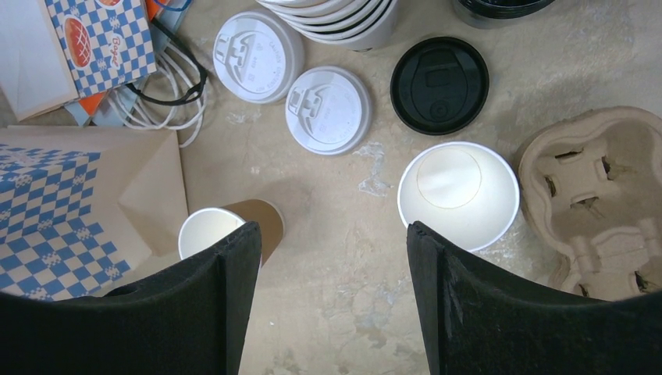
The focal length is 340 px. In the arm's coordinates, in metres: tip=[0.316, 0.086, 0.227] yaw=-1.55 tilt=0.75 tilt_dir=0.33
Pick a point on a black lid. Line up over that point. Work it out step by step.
Black lid: at (439, 83)
Spot straight below the gripper: (392, 169)
Gap right in the image ≈ 0.044 m
Gap up in the image ≈ 0.082 m
Image right, in the arm's axes = (cos(yaw), sin(yaw)) = (cos(-1.55), sin(-1.55)) = (0.021, -1.000)
Image up, in the arm's axes = (-sin(yaw), cos(yaw)) = (1.000, 0.021)
Move = gap right × image right + gap up × image up = 0.044 × (0.021, -1.000) + 0.082 × (1.000, 0.021) = (0.083, -0.042) m
Goal = tip + move = (0.316, 0.086) + (0.083, -0.042) = (0.399, 0.044) m
Length of the move = √(0.083² + (-0.042)²) = 0.093 m
Lined up to begin with (within 0.02 m)? 0.093 ≥ 0.02, so no
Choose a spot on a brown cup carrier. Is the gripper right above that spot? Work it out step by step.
Brown cup carrier: at (592, 158)
Spot straight below the gripper: (392, 169)
Gap right in the image ≈ 0.172 m
Gap up in the image ≈ 0.018 m
Image right, in the arm's axes = (cos(yaw), sin(yaw)) = (cos(-1.55), sin(-1.55)) = (0.021, -1.000)
Image up, in the arm's axes = (-sin(yaw), cos(yaw)) = (1.000, 0.021)
Move = gap right × image right + gap up × image up = 0.172 × (0.021, -1.000) + 0.018 × (1.000, 0.021) = (0.022, -0.172) m
Goal = tip + move = (0.316, 0.086) + (0.022, -0.172) = (0.338, -0.086) m
Length of the move = √(0.022² + (-0.172)²) = 0.173 m
Lined up (within 0.02 m)? 0.173 ≥ 0.02, so no
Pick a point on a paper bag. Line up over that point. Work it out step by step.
Paper bag: at (93, 198)
Spot straight below the gripper: (392, 169)
Gap right in the image ≈ -0.286 m
Gap up in the image ≈ -0.026 m
Image right, in the arm's axes = (cos(yaw), sin(yaw)) = (cos(-1.55), sin(-1.55)) = (0.021, -1.000)
Image up, in the arm's axes = (-sin(yaw), cos(yaw)) = (1.000, 0.021)
Move = gap right × image right + gap up × image up = -0.286 × (0.021, -1.000) + (-0.026) × (1.000, 0.021) = (-0.032, 0.285) m
Goal = tip + move = (0.316, 0.086) + (-0.032, 0.285) = (0.284, 0.371) m
Length of the move = √((-0.032)² + 0.285²) = 0.287 m
Lined up to begin with (within 0.02 m)? 0.287 ≥ 0.02, so no
